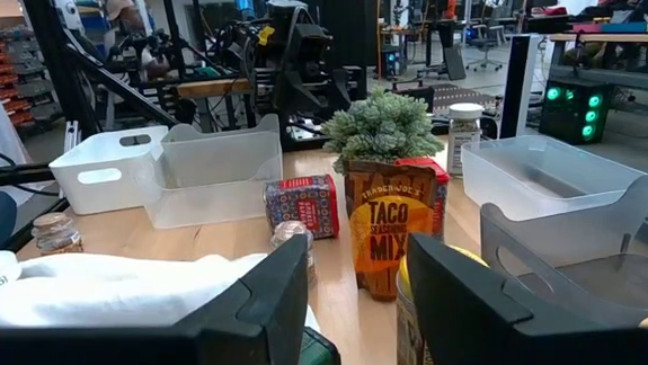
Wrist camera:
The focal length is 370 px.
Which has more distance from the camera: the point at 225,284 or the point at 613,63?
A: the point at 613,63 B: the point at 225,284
A
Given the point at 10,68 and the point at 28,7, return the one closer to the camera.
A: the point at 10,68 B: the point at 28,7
B
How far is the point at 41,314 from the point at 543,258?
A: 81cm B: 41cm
B
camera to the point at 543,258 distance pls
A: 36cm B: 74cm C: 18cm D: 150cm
A
